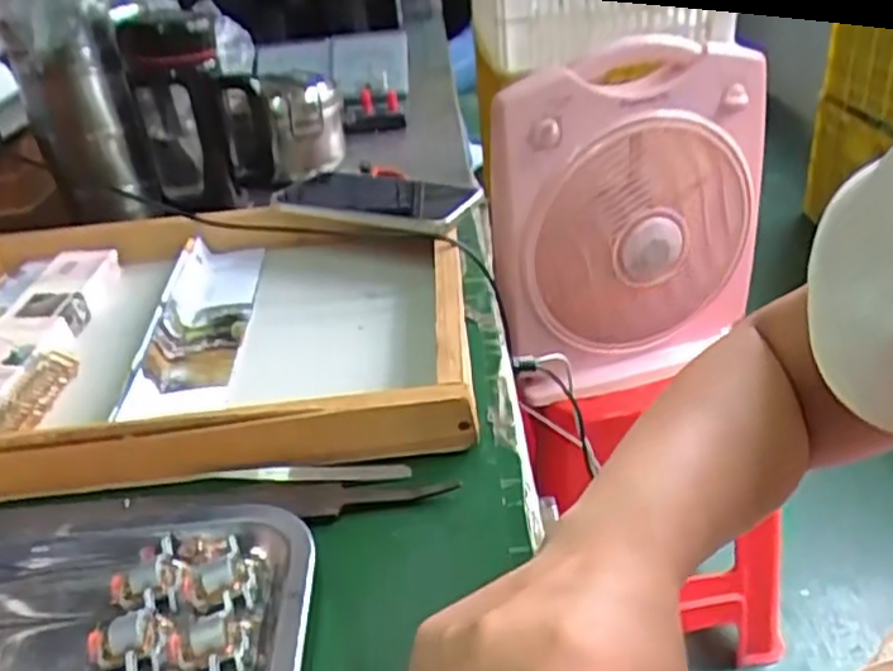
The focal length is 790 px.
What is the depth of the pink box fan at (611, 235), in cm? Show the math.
Edges: (627, 36), (627, 388)
Real size ≈ 39.8 cm
Size in pixels = 388 − 36 = 352 px
Distance = focal length × real size / size in pixels = 790 × 39.8 / 352 = 89.3 cm
